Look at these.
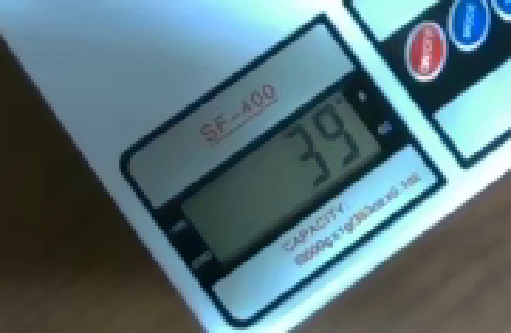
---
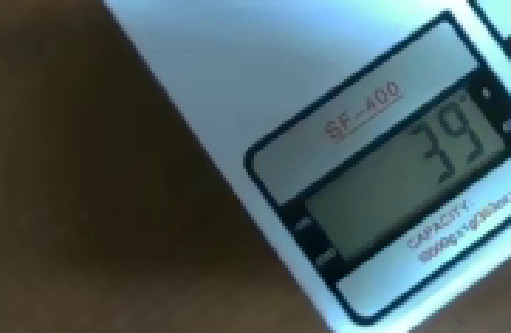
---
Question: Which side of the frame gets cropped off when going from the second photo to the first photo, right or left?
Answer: Left

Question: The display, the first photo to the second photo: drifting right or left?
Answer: Right

